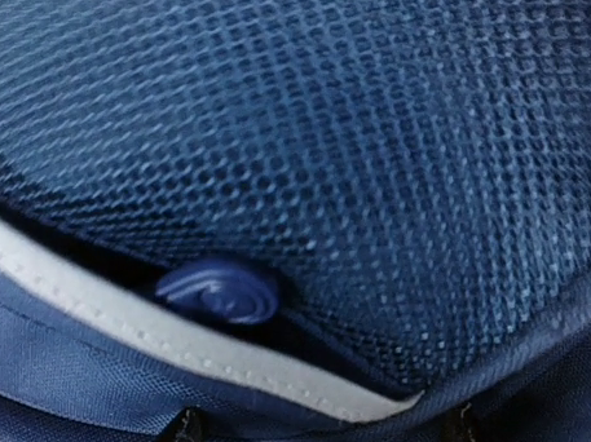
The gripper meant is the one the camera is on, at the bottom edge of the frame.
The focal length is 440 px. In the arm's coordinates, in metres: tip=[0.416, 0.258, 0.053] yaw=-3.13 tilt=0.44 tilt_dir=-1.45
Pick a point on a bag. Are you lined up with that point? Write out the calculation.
Bag: pixel (333, 213)
Spot straight below the gripper: (324, 439)
Offset right in the picture ≈ 0.003 m
Offset up in the picture ≈ 0.053 m
Picture right, in the arm's axes = (cos(yaw), sin(yaw)) = (cos(-3.13), sin(-3.13)) = (-1.000, -0.012)
Picture up, in the arm's axes = (-sin(yaw), cos(yaw)) = (0.012, -1.000)
Move = offset right * picture right + offset up * picture up = 0.003 * (-1.000, -0.012) + 0.053 * (0.012, -1.000) = (-0.002, -0.053) m
Target = tip + move = (0.416, 0.258) + (-0.002, -0.053) = (0.414, 0.205) m
Distance to move = sqrt((-0.002)^2 + (-0.053)^2) = 0.053 m
Lined up (within 0.02 m)? 0.053 >= 0.02, so no
